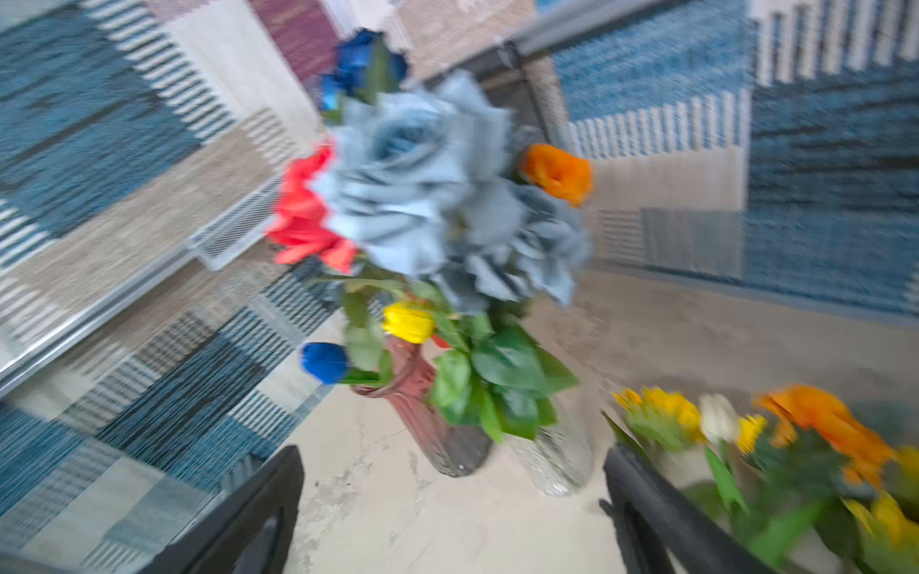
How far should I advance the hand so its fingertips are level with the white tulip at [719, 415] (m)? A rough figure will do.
Still 0.17 metres.
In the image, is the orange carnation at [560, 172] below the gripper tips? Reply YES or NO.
NO.
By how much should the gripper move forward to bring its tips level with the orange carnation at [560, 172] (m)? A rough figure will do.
0.20 metres more.
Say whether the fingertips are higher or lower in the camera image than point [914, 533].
The fingertips are higher in the camera image.
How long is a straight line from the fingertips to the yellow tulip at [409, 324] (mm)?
Something like 186 millimetres.
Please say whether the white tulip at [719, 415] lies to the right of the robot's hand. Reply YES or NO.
YES.
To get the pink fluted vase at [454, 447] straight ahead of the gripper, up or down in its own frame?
Move down.
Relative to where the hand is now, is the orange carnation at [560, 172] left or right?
Right for the orange carnation at [560, 172].
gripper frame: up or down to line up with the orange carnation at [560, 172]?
The gripper should go up.
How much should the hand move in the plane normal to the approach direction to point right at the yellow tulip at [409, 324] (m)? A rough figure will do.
Move 0.04 metres to the left and 0.06 metres down.
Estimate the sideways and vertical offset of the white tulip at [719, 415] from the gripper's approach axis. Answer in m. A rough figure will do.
The sideways and vertical offset from the gripper's axis to the white tulip at [719, 415] is 0.26 metres to the right and 0.17 metres down.
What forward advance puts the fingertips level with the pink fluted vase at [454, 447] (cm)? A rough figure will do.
23 centimetres.
